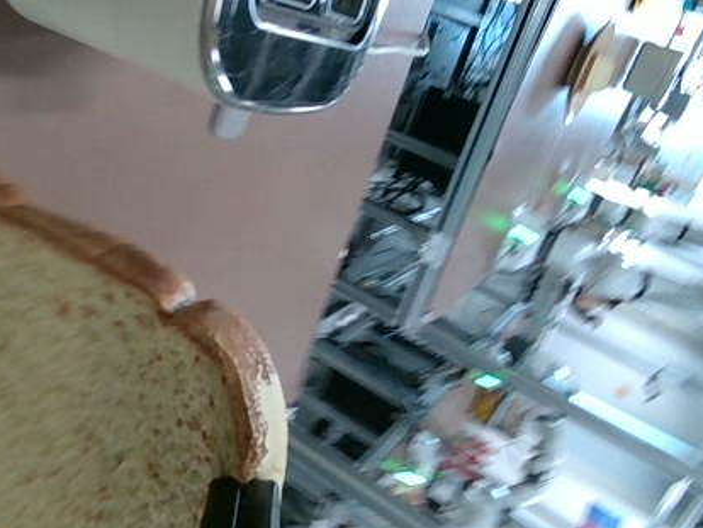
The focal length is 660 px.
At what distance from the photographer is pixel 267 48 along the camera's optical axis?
11.89 inches

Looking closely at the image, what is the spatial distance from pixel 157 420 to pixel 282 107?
0.706 feet

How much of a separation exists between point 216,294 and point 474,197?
1.013 m

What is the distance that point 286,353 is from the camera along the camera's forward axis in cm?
98.5

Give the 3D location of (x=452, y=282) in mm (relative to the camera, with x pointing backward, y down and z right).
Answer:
(-1846, 52, 274)

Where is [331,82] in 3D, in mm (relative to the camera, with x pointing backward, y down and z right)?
(-373, -102, -12)

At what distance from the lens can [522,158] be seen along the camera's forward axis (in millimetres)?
1858

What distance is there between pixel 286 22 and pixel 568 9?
1.427 metres

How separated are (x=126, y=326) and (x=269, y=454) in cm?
4.8

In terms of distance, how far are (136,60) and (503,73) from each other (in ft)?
4.296

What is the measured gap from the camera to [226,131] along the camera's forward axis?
391 millimetres

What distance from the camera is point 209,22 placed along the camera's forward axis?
0.881ft

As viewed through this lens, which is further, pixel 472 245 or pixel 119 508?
pixel 472 245

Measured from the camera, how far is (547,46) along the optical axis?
61.04 inches

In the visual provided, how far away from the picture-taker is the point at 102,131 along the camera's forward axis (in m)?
0.464

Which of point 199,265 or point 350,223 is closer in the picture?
point 199,265

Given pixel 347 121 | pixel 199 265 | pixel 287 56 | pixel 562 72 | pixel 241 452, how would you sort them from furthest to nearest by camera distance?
pixel 562 72, pixel 347 121, pixel 199 265, pixel 287 56, pixel 241 452

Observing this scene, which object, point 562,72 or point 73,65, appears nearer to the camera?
point 73,65

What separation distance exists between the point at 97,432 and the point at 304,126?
23.20 inches

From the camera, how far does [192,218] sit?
0.615 m

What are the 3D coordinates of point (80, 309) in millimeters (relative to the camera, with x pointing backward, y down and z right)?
(-165, 12, -71)

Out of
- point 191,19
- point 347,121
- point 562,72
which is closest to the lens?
point 191,19

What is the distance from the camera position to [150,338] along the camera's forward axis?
15.8 cm
